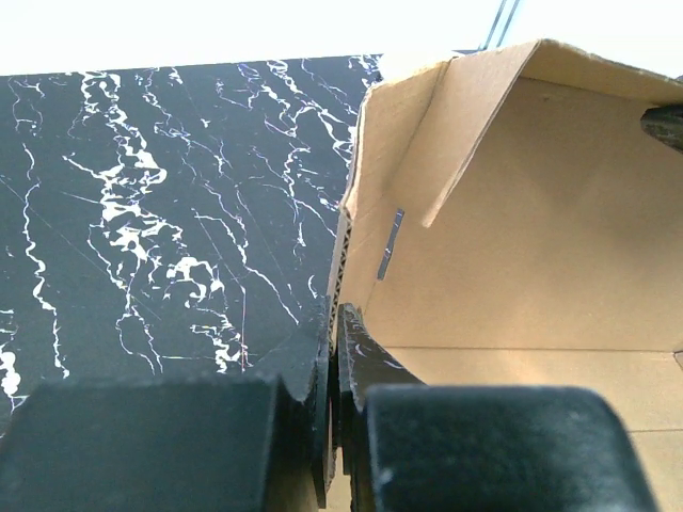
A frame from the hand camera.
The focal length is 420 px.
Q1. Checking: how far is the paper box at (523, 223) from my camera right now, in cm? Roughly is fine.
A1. 22 cm

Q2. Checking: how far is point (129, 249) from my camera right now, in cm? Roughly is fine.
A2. 31 cm

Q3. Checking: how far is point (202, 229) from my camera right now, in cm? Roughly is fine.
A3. 33 cm

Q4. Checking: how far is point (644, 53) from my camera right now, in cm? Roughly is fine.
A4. 56 cm

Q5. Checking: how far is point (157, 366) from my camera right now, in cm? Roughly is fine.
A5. 25 cm

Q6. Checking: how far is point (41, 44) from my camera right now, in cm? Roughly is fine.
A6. 45 cm

